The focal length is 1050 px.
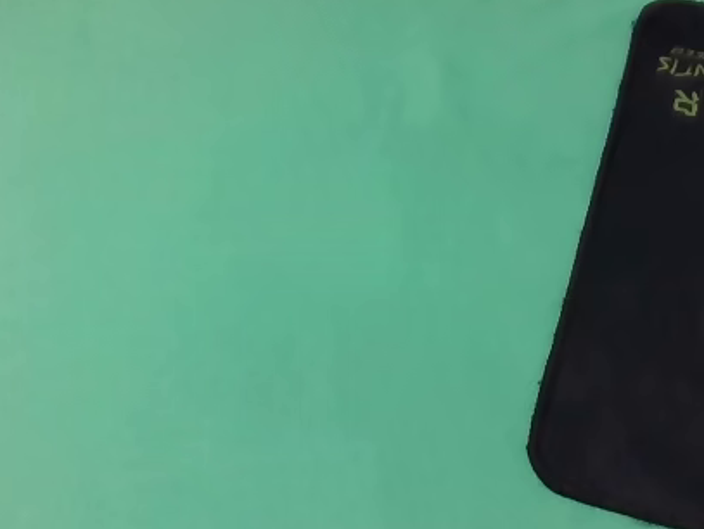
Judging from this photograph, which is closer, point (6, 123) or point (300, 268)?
point (300, 268)

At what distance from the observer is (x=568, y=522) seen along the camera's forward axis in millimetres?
354

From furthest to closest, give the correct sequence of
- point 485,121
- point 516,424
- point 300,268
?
point 485,121 → point 300,268 → point 516,424

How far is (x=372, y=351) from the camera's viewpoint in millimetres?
391

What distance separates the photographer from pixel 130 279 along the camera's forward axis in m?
0.41

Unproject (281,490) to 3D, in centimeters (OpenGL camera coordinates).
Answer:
(-2.5, -7.9, -36.5)

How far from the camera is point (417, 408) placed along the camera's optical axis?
379mm

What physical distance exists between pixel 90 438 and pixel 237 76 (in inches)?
6.92

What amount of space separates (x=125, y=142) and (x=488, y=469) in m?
0.21

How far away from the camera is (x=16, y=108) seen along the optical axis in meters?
0.46

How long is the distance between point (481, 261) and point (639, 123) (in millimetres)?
98

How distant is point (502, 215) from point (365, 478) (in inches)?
4.86

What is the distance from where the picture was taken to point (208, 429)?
37.8cm

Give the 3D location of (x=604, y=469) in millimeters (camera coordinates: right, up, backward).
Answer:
(88, -71, -362)

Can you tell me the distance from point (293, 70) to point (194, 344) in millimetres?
141

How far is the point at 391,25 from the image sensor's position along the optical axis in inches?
18.94

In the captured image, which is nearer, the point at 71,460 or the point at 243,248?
the point at 71,460

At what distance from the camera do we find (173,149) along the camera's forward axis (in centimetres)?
44.8

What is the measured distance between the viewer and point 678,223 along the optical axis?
415 millimetres

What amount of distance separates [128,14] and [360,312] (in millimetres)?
192

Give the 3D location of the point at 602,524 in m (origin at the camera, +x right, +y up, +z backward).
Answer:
(0.085, -0.088, -0.353)

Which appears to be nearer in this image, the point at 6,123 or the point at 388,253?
the point at 388,253

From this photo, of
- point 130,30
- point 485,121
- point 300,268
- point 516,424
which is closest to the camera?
point 516,424
